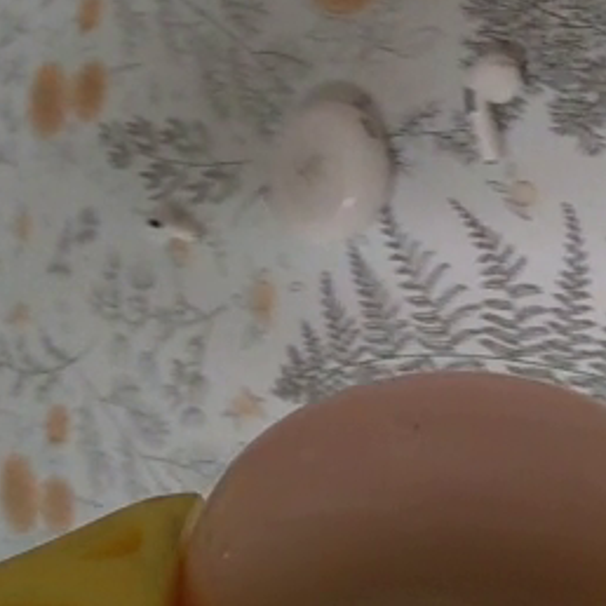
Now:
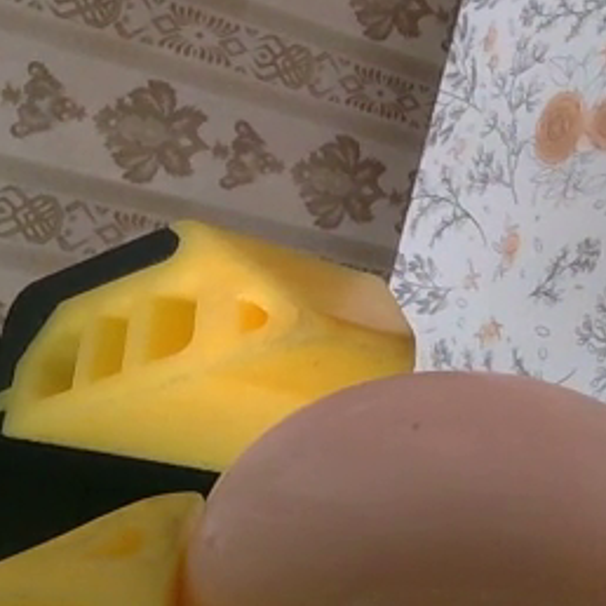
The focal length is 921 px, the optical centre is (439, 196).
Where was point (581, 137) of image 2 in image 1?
[67, 108]
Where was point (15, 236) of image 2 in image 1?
out of view
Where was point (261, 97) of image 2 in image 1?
out of view
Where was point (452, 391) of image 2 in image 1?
moved
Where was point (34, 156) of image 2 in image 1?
out of view
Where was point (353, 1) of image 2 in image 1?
out of view
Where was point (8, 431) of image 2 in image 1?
out of view
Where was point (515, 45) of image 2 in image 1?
out of view
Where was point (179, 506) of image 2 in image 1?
on the gripper
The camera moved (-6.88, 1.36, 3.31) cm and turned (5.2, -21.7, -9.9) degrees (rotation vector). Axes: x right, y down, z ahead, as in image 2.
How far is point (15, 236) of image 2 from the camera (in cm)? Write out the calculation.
Same point in image 1: out of view, so can't triangulate
Depth by eye ≈ 56.8 cm
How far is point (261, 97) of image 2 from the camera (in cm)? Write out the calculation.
Same point in image 1: out of view, so can't triangulate
Depth by eye ≈ 63.6 cm
